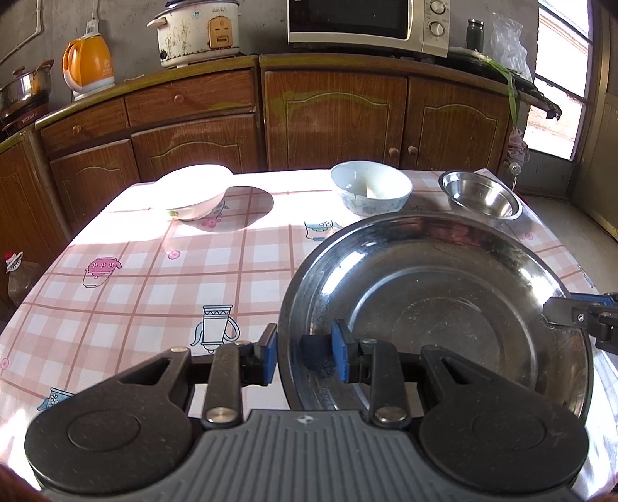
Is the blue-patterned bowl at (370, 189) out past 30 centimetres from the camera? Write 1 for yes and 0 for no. 1
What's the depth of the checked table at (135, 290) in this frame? 33.0 centimetres
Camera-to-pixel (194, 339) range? 28.4 centimetres
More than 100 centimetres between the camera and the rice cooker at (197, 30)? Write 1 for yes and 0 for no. 0
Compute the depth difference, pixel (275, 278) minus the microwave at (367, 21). -19.8 centimetres
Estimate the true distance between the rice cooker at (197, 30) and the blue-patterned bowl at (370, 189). 69.4 centimetres
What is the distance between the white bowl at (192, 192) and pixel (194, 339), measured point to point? 30.0 centimetres
